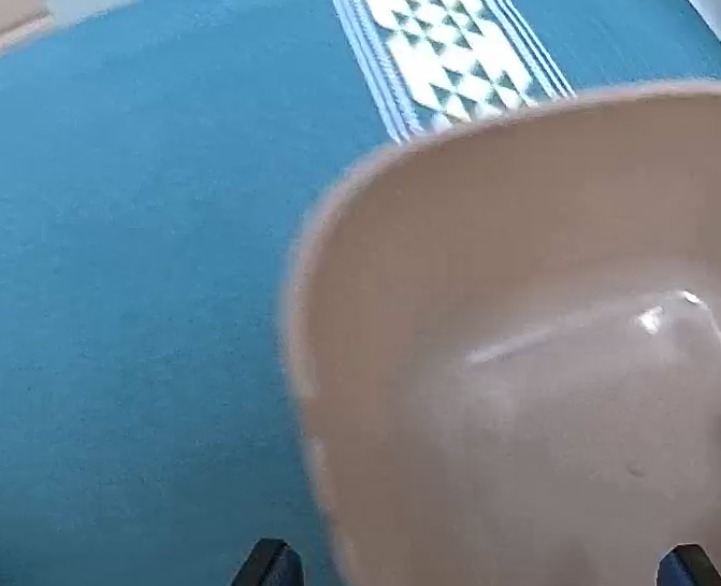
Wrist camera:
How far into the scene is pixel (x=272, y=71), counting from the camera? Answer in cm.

25.3 centimetres.

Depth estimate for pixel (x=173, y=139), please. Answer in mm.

240 millimetres.

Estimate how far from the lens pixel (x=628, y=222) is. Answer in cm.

16.8 centimetres.

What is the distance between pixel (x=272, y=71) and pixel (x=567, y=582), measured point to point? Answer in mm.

211 millimetres.

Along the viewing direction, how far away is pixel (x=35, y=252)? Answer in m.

0.220 metres.

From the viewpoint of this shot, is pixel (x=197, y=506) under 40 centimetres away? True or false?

True.

